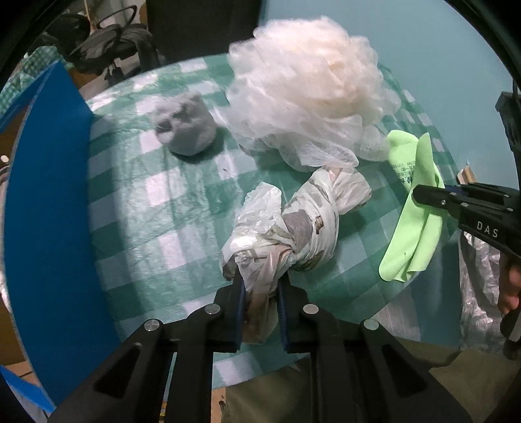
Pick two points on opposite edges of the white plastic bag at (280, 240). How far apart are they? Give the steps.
Actual size ≈ 5.8 cm
Edge pixels: (241, 208), (314, 267)
Apparent size = √((314 − 241)² + (267 − 208)²) = 94 px
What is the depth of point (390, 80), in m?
0.274
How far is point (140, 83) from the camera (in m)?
0.191
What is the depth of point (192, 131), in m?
0.149
